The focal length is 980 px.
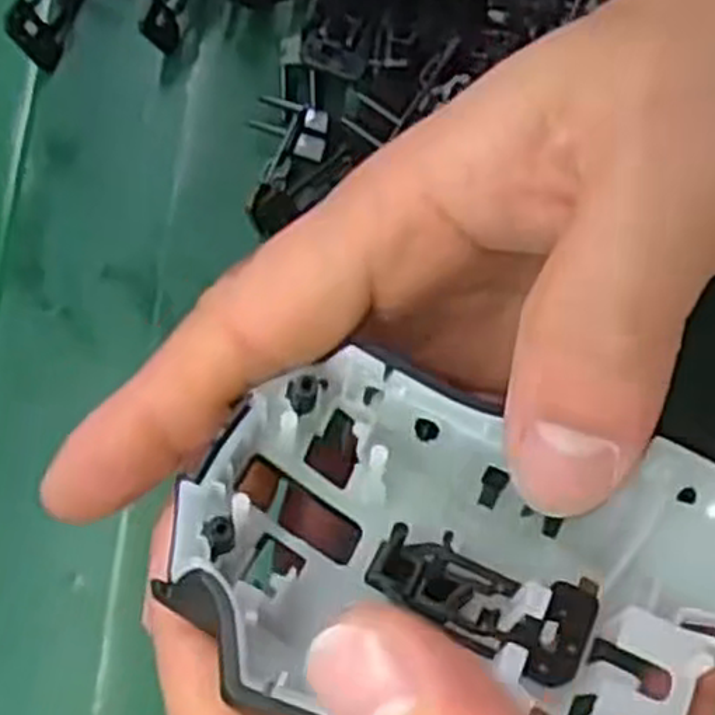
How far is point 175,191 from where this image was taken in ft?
1.029

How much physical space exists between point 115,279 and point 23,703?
0.420 feet

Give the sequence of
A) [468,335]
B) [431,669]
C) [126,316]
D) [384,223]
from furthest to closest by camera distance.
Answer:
[126,316] → [468,335] → [384,223] → [431,669]

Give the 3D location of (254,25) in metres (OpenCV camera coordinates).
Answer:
(-0.034, -0.108, 0.329)

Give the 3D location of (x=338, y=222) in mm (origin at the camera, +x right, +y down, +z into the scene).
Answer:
(-3, -24, 181)

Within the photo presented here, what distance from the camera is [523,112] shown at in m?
0.177

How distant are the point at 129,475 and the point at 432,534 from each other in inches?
2.39

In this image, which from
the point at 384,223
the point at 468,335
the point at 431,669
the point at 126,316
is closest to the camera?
the point at 431,669

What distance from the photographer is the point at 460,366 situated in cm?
22.2

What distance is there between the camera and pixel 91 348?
0.986 ft

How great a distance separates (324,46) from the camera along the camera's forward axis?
1.002ft

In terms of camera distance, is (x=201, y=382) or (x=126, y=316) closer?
(x=201, y=382)

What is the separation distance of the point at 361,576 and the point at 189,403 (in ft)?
0.155

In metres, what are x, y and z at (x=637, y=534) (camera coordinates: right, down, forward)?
(0.054, 0.034, 0.188)

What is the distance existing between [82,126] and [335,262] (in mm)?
177

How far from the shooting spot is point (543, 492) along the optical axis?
0.546ft

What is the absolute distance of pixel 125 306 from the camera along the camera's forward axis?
0.304 m

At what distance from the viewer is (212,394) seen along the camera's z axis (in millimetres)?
182

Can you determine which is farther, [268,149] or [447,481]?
[268,149]

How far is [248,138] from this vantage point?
1.026 ft

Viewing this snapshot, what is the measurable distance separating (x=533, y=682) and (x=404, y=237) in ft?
0.283

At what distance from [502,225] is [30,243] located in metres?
0.180

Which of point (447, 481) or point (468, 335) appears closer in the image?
point (447, 481)
